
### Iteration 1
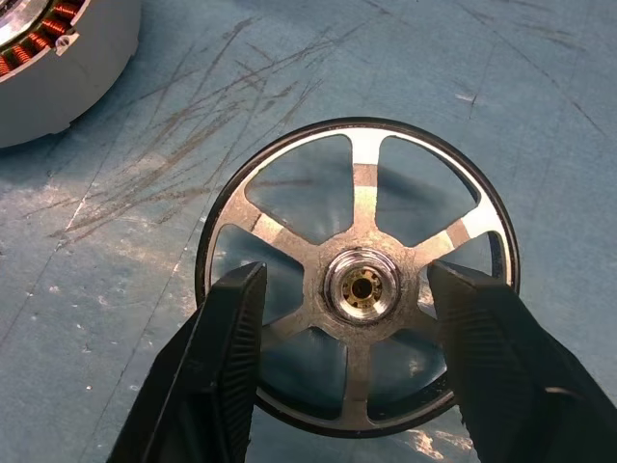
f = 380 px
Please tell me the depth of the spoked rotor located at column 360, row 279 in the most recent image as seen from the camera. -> 10.6 centimeters

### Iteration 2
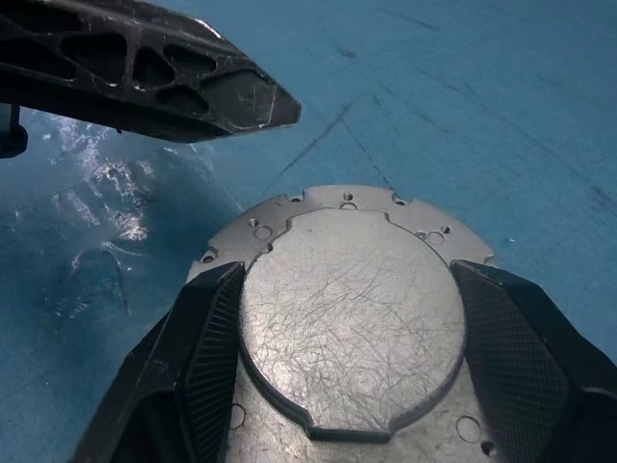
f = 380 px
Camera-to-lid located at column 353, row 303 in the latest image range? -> 9.3 centimeters
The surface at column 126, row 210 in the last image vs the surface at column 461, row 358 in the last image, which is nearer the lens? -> the surface at column 461, row 358 in the last image
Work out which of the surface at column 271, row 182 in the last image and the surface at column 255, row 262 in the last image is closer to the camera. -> the surface at column 255, row 262 in the last image
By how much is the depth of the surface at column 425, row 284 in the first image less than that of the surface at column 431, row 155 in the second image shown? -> 7.7 centimeters
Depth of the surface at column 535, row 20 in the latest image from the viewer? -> 25.7 centimeters
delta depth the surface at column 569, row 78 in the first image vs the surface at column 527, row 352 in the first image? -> 8.3 centimeters
